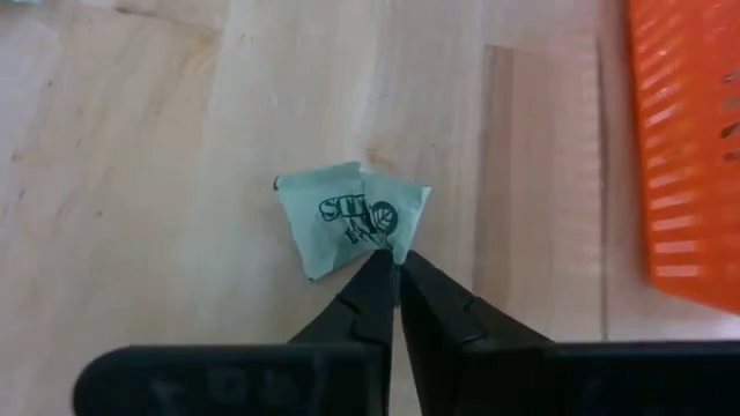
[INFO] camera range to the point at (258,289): 0.105 m
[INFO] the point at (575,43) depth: 0.136 m
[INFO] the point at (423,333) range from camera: 0.079 m
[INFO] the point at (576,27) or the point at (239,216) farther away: the point at (576,27)
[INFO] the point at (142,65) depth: 0.113 m
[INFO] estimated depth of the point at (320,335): 0.061 m
